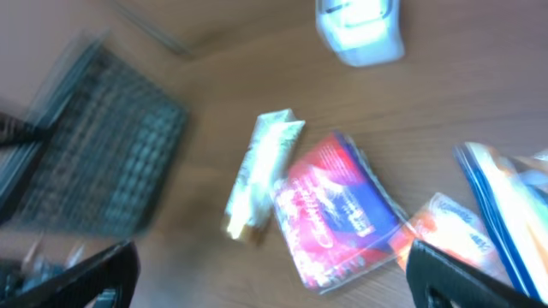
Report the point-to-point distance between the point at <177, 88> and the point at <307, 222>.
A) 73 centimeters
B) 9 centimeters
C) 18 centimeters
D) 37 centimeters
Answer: A
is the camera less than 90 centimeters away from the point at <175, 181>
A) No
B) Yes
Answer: B
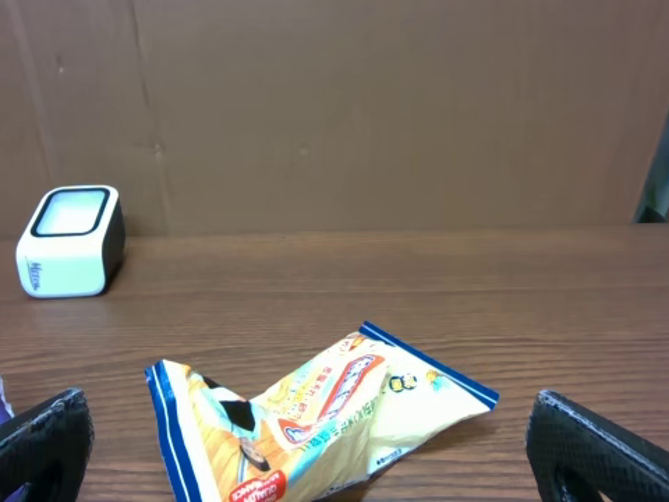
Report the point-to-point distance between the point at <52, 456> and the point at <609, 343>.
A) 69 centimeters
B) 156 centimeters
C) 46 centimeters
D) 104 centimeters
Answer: C
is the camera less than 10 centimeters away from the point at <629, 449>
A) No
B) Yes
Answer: B
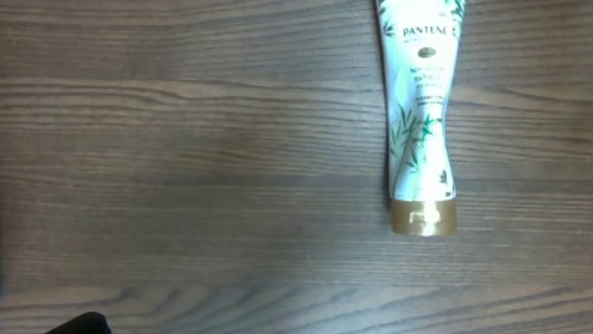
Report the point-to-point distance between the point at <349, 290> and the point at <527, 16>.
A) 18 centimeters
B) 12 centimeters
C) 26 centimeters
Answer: C
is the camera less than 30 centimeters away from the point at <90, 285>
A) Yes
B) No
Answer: B
